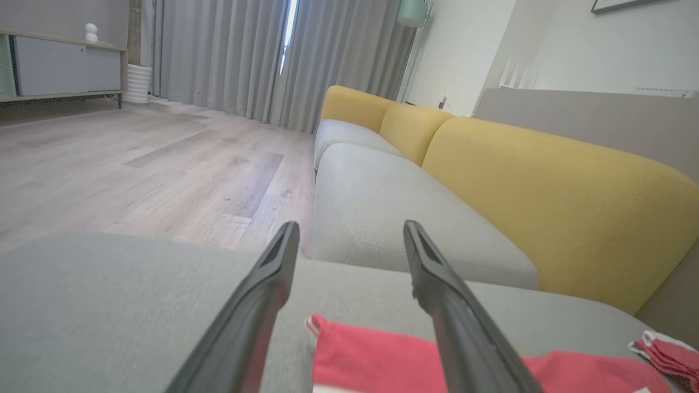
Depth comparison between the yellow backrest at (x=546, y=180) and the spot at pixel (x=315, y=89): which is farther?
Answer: spot at pixel (x=315, y=89)
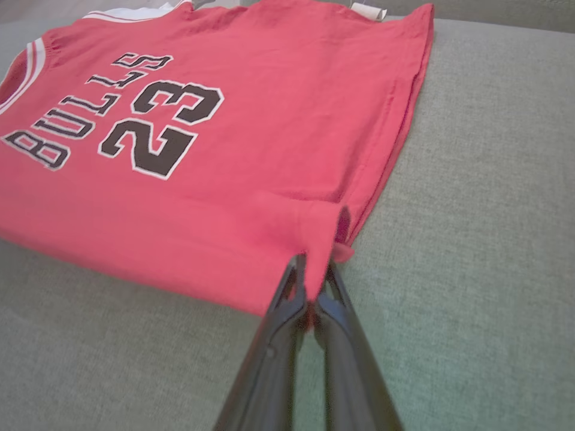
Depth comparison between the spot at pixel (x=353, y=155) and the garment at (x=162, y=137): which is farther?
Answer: garment at (x=162, y=137)
